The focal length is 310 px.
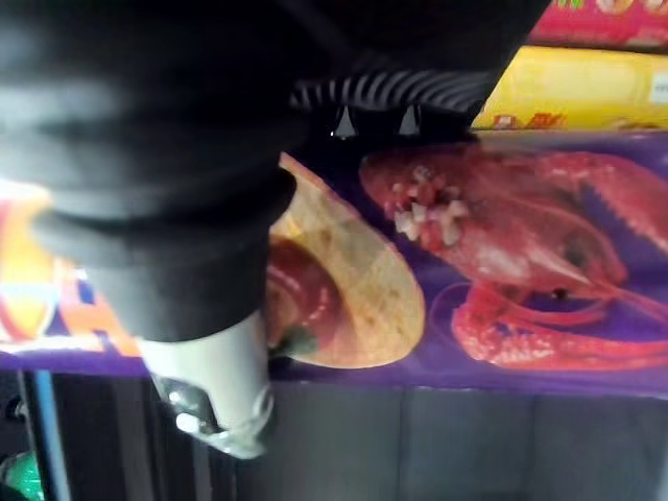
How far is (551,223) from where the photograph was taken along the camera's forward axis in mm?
82

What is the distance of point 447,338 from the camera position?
0.287 ft

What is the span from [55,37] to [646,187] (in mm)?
121

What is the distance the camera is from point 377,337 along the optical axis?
89 mm

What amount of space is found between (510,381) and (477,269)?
0.03 m

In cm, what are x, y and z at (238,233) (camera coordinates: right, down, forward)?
(-1.5, -0.5, 5.3)

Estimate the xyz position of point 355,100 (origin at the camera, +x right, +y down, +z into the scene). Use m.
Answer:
(0.008, -0.041, 0.080)

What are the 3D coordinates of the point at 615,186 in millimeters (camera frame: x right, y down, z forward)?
(74, -19, 80)

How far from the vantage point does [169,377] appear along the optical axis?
2.68 inches

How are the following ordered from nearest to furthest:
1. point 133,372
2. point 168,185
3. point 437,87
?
point 168,185, point 437,87, point 133,372

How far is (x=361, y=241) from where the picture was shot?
0.09m

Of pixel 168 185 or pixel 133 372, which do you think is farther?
pixel 133 372

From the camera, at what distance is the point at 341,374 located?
3.60 inches

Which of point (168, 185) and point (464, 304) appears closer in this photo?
point (168, 185)

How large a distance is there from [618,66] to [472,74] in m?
0.30

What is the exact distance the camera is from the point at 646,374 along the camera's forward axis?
0.08m

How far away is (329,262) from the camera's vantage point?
0.284ft

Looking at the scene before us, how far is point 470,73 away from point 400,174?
2.7 cm

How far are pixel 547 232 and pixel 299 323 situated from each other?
2.74 inches

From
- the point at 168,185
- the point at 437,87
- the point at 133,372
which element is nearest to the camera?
the point at 168,185

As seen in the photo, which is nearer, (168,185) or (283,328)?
(168,185)

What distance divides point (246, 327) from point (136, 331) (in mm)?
21

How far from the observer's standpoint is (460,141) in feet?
0.31
